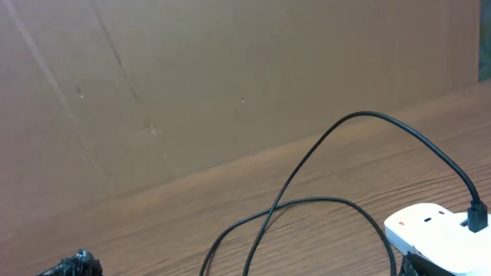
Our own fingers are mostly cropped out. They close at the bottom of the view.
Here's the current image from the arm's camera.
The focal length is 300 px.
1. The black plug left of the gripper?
No.
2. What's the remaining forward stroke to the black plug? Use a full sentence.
The forward offset of the black plug from the gripper's fingertips along the approach axis is 13.3 centimeters.
